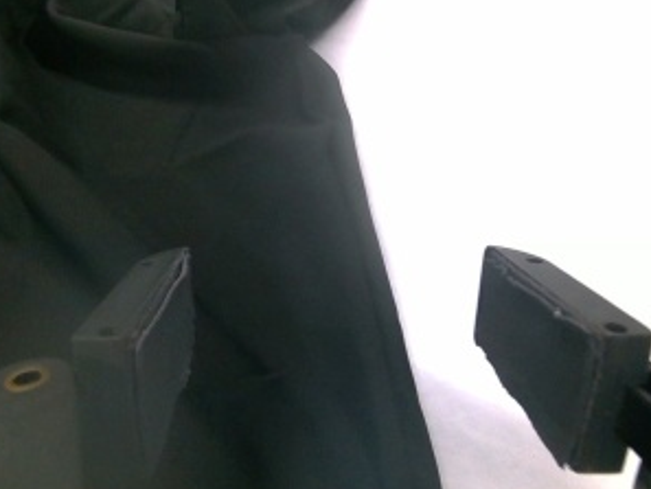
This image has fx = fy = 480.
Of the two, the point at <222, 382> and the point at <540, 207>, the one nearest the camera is the point at <222, 382>.
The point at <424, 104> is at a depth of 8.3 inches.
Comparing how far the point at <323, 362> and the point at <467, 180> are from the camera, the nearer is the point at <323, 362>.
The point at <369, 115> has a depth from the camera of 8.2 inches.
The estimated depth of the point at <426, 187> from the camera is 7.3 inches.
